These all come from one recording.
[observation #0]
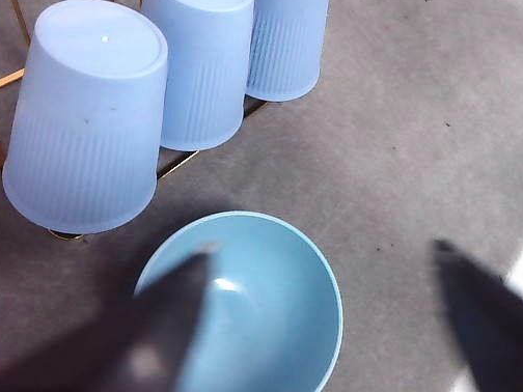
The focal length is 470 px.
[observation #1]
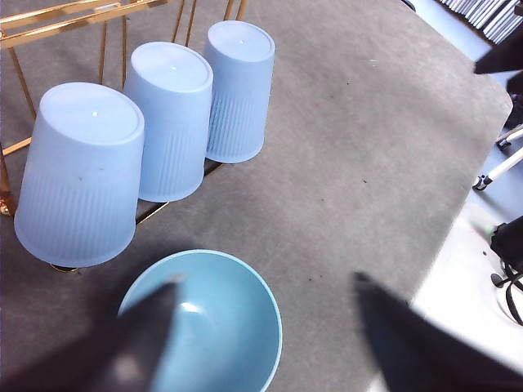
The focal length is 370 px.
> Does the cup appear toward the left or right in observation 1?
Left
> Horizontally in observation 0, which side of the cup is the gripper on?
Right
